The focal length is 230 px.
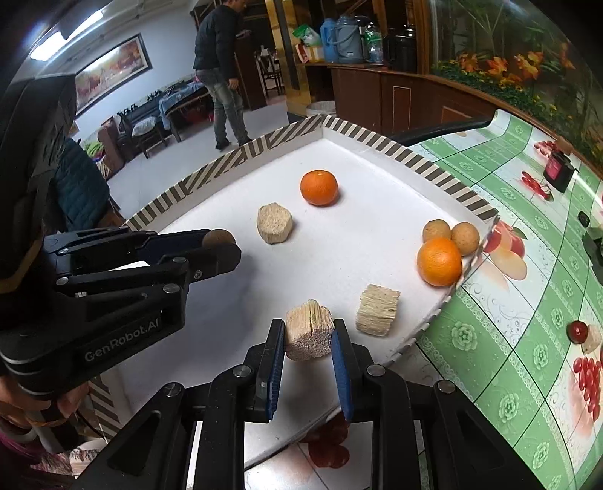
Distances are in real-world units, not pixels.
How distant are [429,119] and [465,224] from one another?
4.295 feet

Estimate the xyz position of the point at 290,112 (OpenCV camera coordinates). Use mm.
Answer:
(-134, -1552, 1948)

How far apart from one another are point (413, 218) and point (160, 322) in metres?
0.196

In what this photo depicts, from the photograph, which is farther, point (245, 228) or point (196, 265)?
point (245, 228)

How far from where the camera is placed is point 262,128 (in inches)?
90.32

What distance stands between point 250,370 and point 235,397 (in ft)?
0.048

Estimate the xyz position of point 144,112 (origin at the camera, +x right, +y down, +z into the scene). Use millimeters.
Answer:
(-2749, -2695, 2627)

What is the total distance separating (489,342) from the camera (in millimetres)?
119

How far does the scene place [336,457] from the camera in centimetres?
9.9

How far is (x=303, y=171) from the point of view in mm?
229

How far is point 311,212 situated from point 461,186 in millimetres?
135

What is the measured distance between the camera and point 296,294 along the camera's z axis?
158 millimetres

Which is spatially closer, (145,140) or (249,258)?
(249,258)

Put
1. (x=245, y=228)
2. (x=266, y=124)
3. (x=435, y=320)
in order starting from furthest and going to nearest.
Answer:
(x=266, y=124) > (x=245, y=228) > (x=435, y=320)

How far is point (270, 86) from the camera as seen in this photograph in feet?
10.706

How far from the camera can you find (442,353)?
0.124 meters

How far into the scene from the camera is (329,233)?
0.183 meters

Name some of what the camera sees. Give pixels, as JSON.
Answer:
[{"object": "green fruit-print tablecloth", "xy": [528, 302]}]
